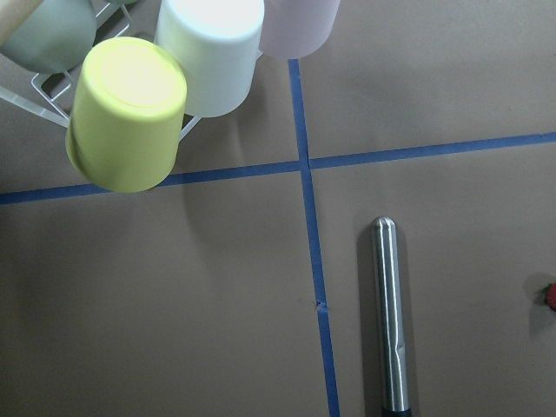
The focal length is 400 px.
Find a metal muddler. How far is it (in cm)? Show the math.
Position in the image: (383, 228)
Opposite edges: (378, 318), (401, 316)
Size in the image = √((401 − 378)² + (318 − 316)²) = 23 px
Actual size ≈ 2.1 cm
Distance from the camera = focal length × actual size / size in the image = 400 × 2.1 / 23 = 36.5 cm
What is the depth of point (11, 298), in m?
0.365
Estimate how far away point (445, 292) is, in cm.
38.3
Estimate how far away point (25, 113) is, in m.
0.369
